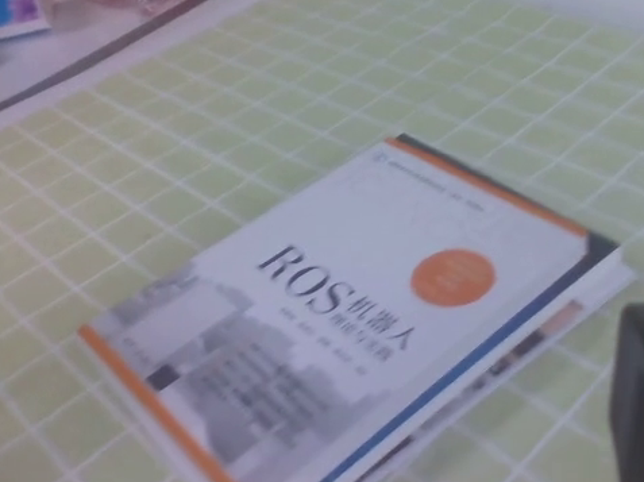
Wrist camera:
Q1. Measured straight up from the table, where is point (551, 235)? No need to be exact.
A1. about 4 centimeters

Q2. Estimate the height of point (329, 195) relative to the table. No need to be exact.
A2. about 4 centimeters

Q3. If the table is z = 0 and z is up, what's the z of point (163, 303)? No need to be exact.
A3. about 4 centimeters

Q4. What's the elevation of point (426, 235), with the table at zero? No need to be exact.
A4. about 4 centimeters

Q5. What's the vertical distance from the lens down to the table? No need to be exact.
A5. about 37 centimeters

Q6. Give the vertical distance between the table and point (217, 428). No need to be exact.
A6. about 4 centimeters

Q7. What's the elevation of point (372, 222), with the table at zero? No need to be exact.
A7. about 4 centimeters

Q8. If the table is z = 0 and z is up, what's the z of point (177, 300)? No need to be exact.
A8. about 4 centimeters

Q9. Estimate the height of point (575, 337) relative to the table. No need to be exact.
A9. about 0 centimeters

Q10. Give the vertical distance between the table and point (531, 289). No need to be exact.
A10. about 3 centimeters

